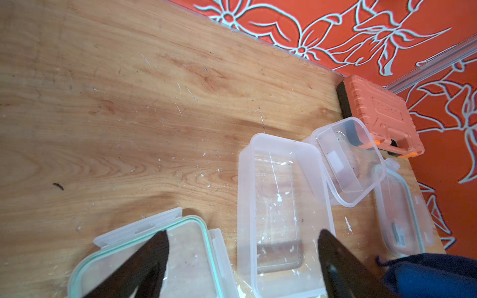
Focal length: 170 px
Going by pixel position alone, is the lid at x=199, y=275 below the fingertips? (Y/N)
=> Y
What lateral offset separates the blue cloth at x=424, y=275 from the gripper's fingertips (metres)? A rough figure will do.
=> 0.27 m to the right
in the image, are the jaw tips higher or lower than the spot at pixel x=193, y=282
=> higher
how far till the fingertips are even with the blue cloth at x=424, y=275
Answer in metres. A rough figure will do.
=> about 0.07 m
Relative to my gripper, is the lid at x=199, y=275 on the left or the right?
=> left
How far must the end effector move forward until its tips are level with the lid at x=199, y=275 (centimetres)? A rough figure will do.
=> about 6 cm
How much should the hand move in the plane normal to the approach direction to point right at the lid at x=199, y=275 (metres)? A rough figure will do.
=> 0.05 m to the left, 0.15 m down
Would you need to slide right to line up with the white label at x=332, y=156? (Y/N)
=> Y
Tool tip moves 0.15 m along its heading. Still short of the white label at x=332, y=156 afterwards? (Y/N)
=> Y
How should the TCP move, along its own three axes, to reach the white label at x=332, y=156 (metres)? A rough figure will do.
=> 0.21 m to the right, 0.12 m down, 0.28 m forward
